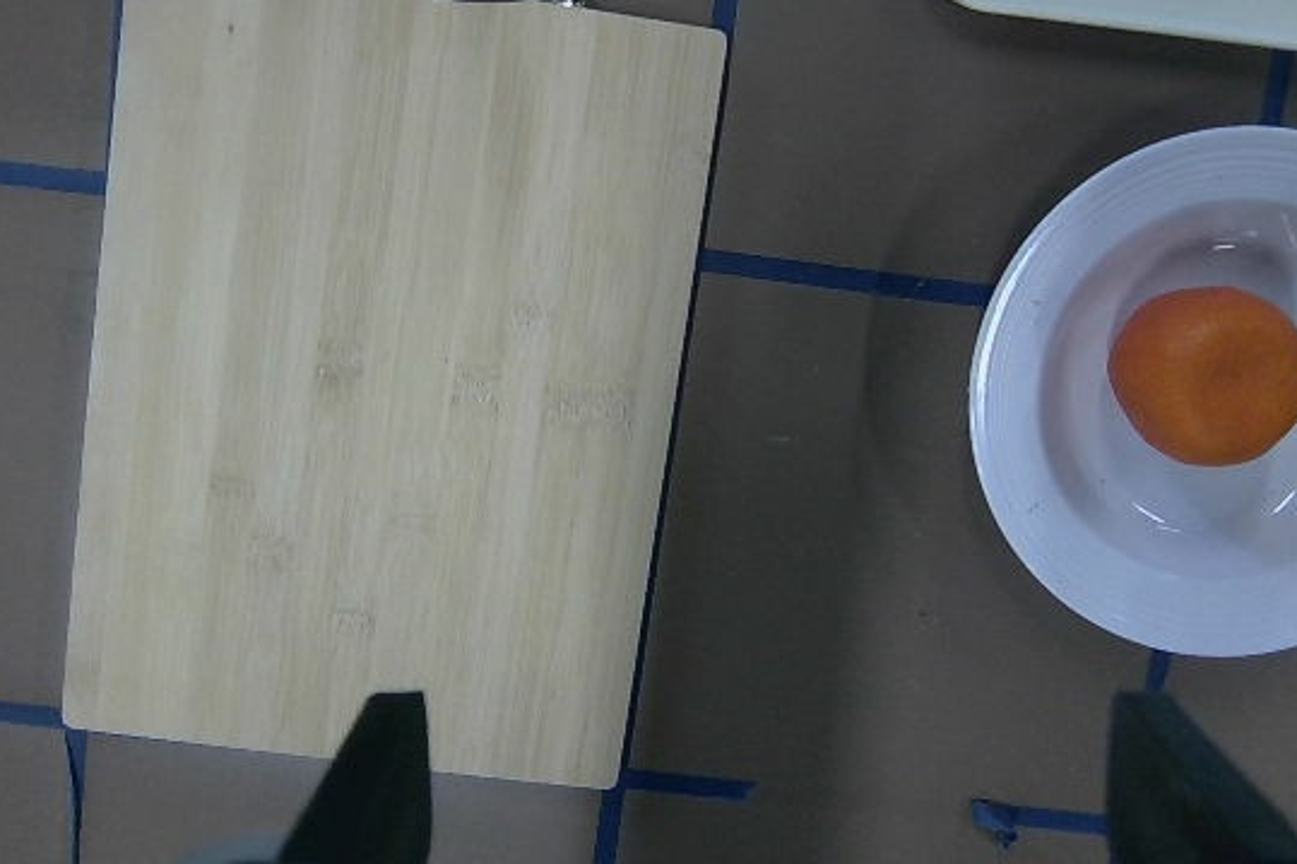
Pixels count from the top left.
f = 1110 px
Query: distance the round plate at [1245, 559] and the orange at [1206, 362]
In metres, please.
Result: Somewhere around 0.123 metres.
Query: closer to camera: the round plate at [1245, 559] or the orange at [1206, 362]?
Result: The orange is nearer.
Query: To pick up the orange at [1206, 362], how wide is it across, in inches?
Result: That'd be about 2.8 inches.
